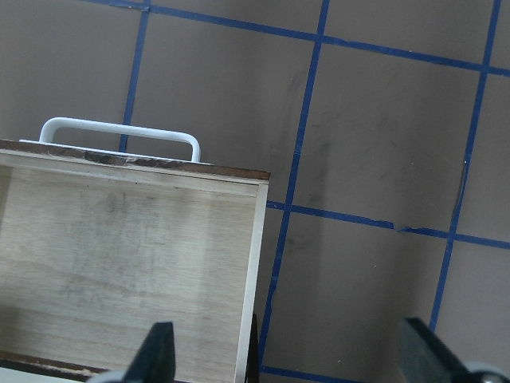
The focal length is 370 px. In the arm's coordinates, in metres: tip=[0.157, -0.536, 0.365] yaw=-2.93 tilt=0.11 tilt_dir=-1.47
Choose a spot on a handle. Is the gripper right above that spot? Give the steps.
Handle: at (52, 125)
Going straight down, the gripper lands at: (264, 234)
Gap right in the picture ≈ -0.219 m
Gap up in the picture ≈ 0.132 m
Picture right, in the arm's axes = (cos(yaw), sin(yaw)) = (cos(-2.93), sin(-2.93)) = (-0.978, -0.210)
Picture up, in the arm's axes = (-sin(yaw), cos(yaw)) = (0.210, -0.978)
Move = gap right · picture right + gap up · picture up = -0.219 · (-0.978, -0.210) + 0.132 · (0.210, -0.978) = (0.242, -0.083) m
Target = tip + move = (0.157, -0.536) + (0.242, -0.083) = (0.399, -0.619) m
Distance to move = √(0.242² + (-0.083)²) = 0.256 m
Lined up (within 0.02 m)? 0.256 ≥ 0.02, so no
